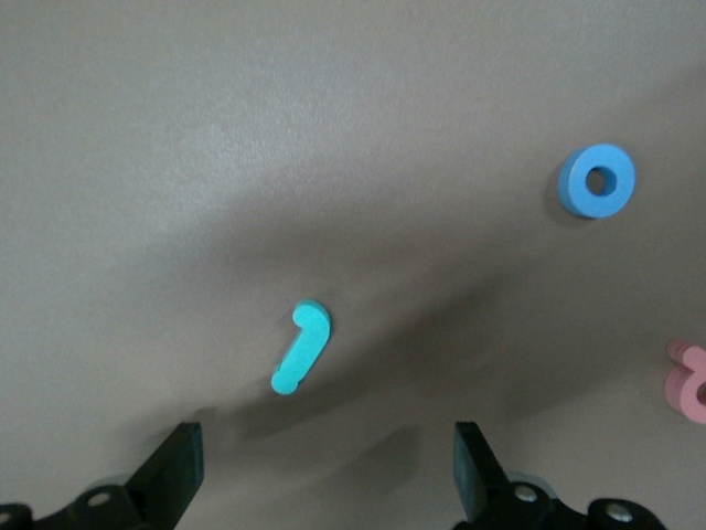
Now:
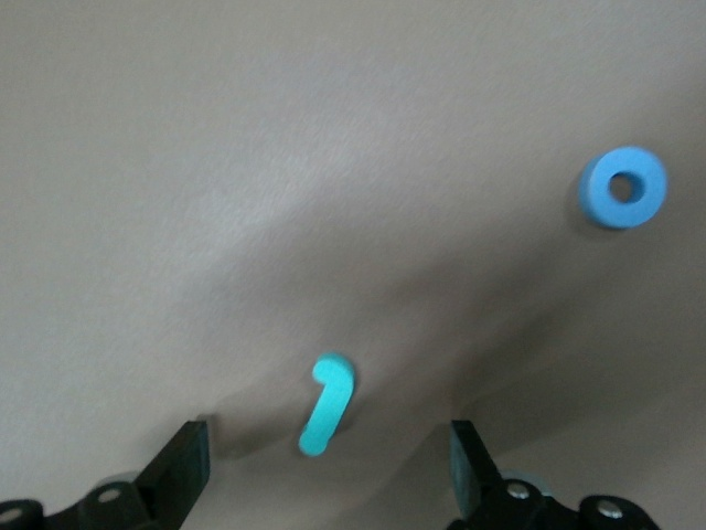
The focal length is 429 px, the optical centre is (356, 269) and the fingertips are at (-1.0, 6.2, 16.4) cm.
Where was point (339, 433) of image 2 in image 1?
[313, 375]
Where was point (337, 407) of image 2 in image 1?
[313, 350]
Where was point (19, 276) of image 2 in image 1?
out of view
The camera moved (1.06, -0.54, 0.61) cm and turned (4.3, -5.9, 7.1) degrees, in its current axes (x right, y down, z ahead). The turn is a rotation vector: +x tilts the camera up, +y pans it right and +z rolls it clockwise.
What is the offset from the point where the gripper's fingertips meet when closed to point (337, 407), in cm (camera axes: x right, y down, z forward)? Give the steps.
Match in image 1: (313, 350)
Lens distortion: small
With the camera's turn undone = (313, 350) rotated by (-4.3, 5.9, -7.1) degrees = (369, 385)
Disparity in x = 369 - 337 = 32 px
Pixels from centre = 369 - 356 = 13 px
Depth = (focal length * move right - pixels from centre * move ahead) / disparity = (429 * 1.06 - 13 * 0.61) / 32 = (454.74 - 7.93) / 32 = 446.81 / 32 = 14.0 cm
Right of the camera = (x - centre x) * depth / focal length = (337 - 356) * 14.0 / 429 = -0.6 cm
Down from the camera = (y - centre y) * depth / focal length = (407 - 269) * 14.0 / 429 = 4.5 cm
Offset = (right, down, depth) - fingertips = (-0.6, 4.5, 14.0) - (-1.0, 6.2, 16.4) = (0.4, -1.7, -2.4) cm
Between the fingers? no
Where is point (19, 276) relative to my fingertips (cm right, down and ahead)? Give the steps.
Match in image 1: out of view, so can't triangulate
Depth by eye ~ 14.7 cm
Right of the camera ~ -11.7 cm
Down from the camera ~ 0.2 cm
Offset = (right, down, depth) - fingertips = (-11.7, 0.2, 14.7) - (-1.0, 6.2, 16.4) = (-10.7, -6.0, -1.7) cm
Between the fingers? no
